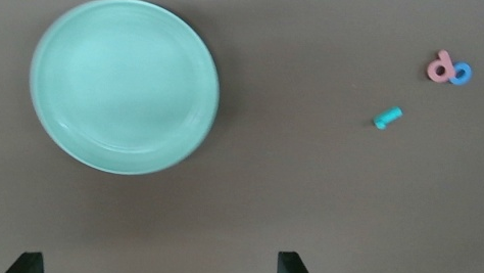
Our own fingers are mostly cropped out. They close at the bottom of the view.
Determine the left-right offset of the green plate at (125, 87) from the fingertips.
Around 5.9 cm to the left.
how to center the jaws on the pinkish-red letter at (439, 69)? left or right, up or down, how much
It needs 29.2 cm to the right and 8.4 cm up.
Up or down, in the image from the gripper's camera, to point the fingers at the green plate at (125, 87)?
The answer is up.
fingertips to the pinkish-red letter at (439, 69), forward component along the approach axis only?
28.3 cm more.
